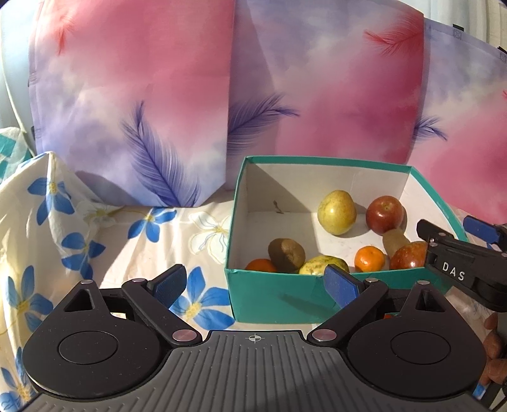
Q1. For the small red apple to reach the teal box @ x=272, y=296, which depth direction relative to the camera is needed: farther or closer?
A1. closer

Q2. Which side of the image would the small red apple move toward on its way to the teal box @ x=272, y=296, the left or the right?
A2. left

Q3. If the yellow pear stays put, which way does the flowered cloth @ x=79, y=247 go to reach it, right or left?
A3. right

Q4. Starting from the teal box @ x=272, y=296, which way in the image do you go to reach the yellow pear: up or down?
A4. up

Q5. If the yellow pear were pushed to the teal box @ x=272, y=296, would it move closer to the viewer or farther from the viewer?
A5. closer

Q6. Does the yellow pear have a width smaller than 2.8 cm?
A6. nope

